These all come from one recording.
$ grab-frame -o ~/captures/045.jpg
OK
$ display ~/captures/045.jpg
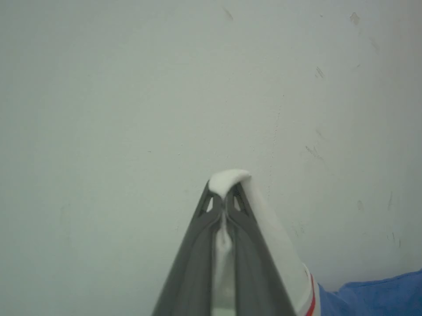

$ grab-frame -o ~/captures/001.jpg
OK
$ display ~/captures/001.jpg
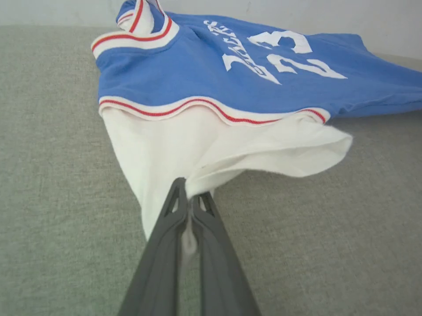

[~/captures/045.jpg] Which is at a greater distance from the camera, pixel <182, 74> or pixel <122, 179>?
pixel <182, 74>
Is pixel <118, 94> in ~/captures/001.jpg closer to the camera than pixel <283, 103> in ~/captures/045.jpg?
Yes
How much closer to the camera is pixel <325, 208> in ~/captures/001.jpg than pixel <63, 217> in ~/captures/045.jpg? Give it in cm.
2.6
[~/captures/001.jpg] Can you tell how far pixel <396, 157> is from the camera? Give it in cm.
21.4
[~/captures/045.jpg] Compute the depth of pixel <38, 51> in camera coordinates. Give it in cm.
21.8
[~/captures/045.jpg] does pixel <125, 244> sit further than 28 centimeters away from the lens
No
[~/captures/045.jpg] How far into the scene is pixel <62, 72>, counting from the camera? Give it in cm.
21.9
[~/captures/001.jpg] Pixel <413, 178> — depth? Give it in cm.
20.3
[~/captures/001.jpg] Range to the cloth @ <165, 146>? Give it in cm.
14.4
